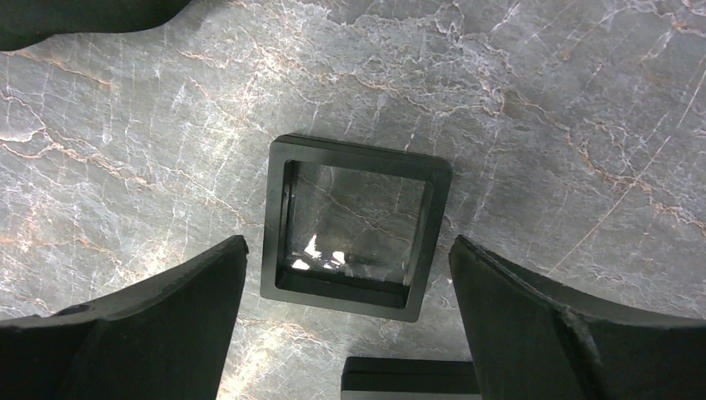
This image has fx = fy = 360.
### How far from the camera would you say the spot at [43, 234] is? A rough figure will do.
19 centimeters.

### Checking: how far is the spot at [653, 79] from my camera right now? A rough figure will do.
13 centimeters.

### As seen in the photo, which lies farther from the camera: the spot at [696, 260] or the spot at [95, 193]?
The spot at [95, 193].

